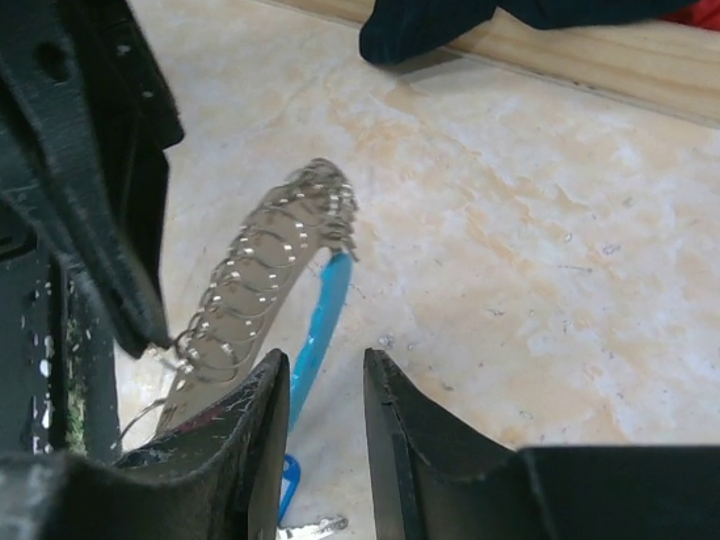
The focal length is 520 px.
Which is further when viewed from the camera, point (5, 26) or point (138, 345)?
point (138, 345)

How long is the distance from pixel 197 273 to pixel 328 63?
21.2cm

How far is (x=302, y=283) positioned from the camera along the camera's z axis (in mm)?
327

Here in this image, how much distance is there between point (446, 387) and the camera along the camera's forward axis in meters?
0.28

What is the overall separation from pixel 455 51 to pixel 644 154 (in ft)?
0.53

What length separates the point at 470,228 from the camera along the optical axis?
33.1 centimetres

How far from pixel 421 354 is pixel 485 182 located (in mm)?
129

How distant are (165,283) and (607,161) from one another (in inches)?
11.95

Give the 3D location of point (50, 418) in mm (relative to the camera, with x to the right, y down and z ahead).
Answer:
(-187, 90, 298)

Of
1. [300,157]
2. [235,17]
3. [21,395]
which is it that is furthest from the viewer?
[235,17]

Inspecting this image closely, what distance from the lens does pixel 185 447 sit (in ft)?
0.25

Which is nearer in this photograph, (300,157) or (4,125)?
(4,125)

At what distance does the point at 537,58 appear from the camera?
377 mm

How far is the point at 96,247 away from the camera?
0.452ft

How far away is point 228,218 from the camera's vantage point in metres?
0.36

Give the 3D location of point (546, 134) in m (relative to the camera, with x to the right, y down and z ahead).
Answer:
(0.129, -0.094, 0.363)

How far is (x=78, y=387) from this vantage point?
1.049ft

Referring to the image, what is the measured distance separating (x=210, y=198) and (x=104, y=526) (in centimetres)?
35.6

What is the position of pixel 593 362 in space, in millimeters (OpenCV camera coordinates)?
(126, 50, 278)

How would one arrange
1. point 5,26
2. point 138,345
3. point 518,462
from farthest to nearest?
point 138,345 > point 5,26 > point 518,462

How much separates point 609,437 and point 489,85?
26.2 cm

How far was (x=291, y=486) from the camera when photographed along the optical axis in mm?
261

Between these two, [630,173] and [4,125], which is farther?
[630,173]
